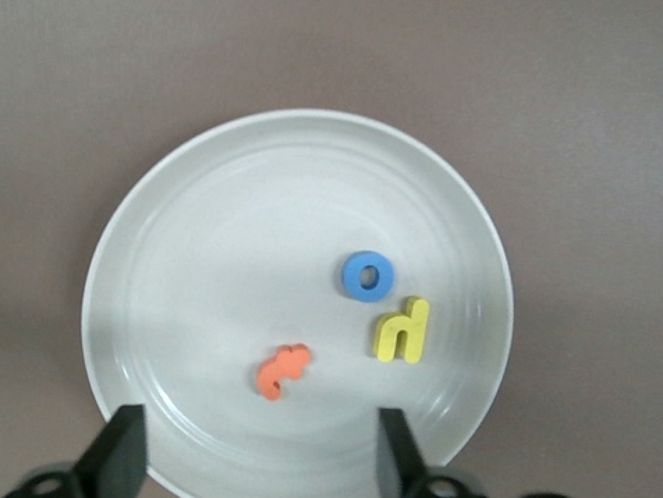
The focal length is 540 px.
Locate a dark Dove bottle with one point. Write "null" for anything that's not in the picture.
null
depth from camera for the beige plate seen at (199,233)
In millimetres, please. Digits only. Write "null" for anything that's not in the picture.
251
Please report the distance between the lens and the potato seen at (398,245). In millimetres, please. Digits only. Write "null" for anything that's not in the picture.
null
